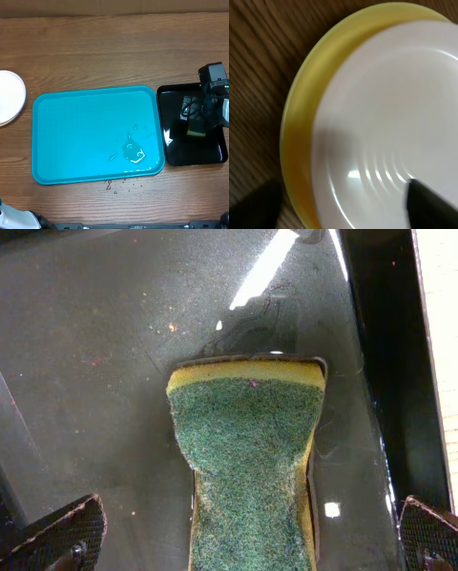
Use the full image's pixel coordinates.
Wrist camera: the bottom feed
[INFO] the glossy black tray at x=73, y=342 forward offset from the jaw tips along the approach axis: 5.3 cm
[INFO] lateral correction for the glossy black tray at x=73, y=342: Left
